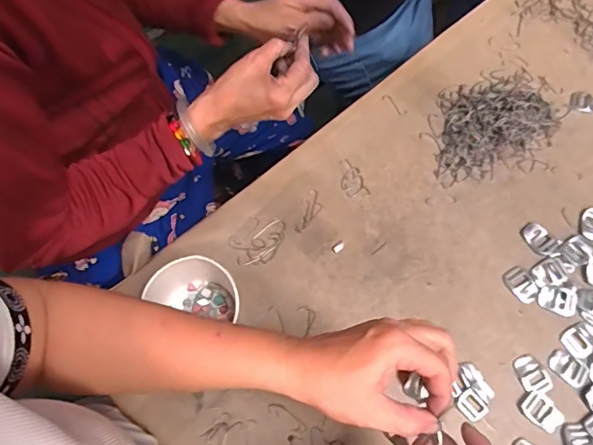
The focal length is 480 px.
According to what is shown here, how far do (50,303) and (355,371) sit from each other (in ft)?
0.712

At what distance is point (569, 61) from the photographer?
660 mm

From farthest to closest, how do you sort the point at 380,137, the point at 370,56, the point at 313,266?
the point at 370,56 → the point at 380,137 → the point at 313,266

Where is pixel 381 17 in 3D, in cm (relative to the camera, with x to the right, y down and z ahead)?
(13.3, -32.3, 75.6)

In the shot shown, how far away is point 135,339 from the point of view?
1.098 feet

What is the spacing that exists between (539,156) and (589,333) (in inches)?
8.64

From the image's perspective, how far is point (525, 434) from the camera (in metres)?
0.488

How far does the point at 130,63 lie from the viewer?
1.581 feet

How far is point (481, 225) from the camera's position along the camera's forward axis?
57.2 centimetres

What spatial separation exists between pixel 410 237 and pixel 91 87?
0.381 m

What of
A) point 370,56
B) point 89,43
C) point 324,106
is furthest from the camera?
point 324,106

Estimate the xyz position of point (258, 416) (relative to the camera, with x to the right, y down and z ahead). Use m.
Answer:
(-0.039, 0.199, 0.491)

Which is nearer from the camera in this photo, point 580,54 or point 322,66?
point 580,54

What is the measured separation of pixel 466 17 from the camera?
0.696m

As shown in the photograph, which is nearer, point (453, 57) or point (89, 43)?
point (89, 43)

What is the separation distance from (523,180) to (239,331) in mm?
426

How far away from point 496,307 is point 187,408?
0.351 meters

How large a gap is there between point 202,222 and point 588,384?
45.4cm

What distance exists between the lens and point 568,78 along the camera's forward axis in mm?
650

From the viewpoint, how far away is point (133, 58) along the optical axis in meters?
0.483

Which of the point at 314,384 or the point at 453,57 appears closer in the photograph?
the point at 314,384

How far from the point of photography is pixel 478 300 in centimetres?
53.9

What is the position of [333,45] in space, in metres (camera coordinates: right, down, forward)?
(0.045, -0.215, 0.584)
